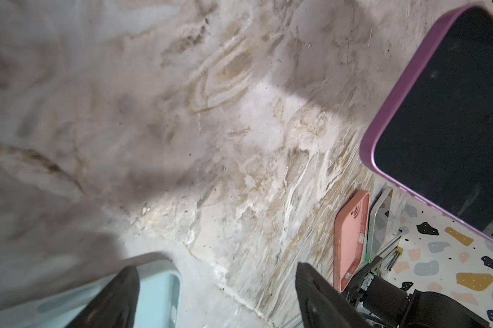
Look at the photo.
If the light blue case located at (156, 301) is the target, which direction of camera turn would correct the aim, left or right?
left
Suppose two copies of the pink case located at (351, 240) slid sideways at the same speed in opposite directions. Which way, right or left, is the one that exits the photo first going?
right
